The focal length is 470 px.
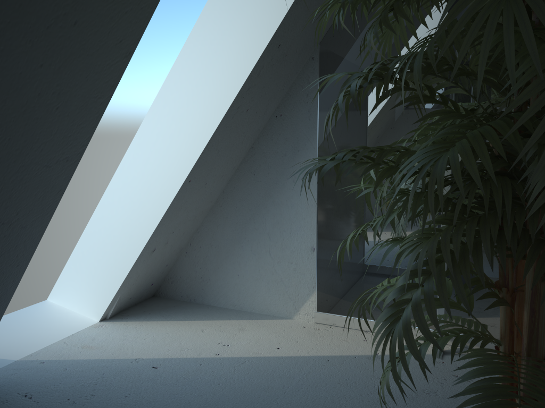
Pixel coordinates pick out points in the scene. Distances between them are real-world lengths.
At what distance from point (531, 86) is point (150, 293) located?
8.25 ft

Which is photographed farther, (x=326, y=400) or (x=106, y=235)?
(x=106, y=235)

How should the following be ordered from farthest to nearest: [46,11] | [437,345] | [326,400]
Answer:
[326,400] > [46,11] > [437,345]

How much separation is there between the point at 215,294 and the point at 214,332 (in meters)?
0.37

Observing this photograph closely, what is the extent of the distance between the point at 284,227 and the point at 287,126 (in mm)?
506

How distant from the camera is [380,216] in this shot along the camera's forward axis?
997 mm

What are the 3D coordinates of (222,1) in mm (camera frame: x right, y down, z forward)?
(-202, -816, 1896)

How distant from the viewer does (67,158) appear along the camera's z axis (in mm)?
1378

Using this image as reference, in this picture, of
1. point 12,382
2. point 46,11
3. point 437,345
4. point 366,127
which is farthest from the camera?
point 366,127

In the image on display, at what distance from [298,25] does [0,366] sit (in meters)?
1.86

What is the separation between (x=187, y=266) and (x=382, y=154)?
2.00 m

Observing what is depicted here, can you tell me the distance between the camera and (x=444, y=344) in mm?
898

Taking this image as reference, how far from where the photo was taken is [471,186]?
2.46 feet

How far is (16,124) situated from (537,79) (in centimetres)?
111

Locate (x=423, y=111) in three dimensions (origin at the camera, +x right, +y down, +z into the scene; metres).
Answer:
(0.65, -0.40, 2.05)

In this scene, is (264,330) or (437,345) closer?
(437,345)

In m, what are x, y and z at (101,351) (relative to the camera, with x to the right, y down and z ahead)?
(-0.75, 0.65, 2.08)

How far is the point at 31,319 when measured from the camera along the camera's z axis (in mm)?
2336

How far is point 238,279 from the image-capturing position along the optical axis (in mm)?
2547

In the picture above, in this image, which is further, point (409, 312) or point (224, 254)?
point (224, 254)

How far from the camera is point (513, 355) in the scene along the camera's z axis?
0.92 metres

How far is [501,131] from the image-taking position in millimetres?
649

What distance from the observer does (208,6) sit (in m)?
1.93
